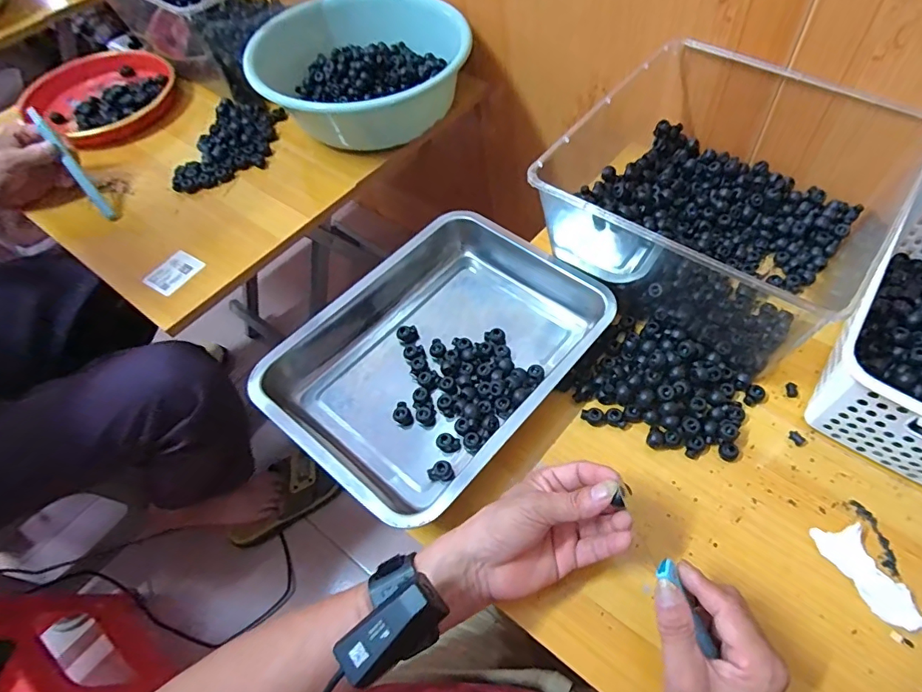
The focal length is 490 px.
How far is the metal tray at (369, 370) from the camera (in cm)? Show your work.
Opposite edges: (537, 249), (327, 474)
Real size ≈ 32.1 cm
Size in the image = √((537 − 327)² + (474 − 249)²) = 308 px
Depth = focal length × real size / size in the image = 490 × 32.1 / 308 = 51.1 cm
